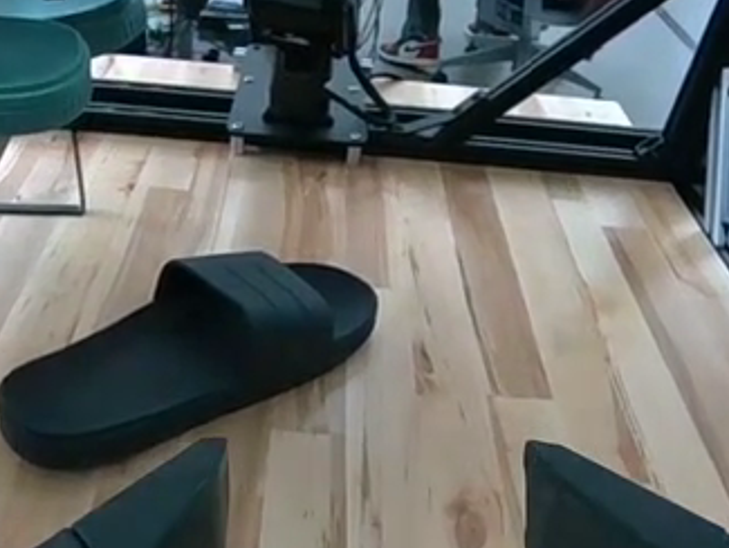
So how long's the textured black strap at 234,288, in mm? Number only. 102
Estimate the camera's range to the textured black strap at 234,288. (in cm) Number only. 42.7
